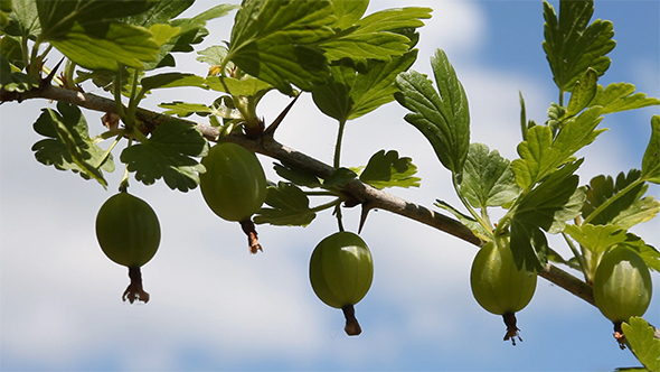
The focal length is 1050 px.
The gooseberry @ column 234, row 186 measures 1.4 cm across.
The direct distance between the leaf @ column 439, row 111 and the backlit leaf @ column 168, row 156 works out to 7.7 cm.
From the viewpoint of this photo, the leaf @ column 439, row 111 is 27.1 cm away.
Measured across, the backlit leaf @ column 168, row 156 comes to 1.8 cm.
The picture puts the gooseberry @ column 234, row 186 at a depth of 22.5 cm.
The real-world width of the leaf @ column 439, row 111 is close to 1.6 cm.
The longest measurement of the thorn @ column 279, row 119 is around 1.3 cm.
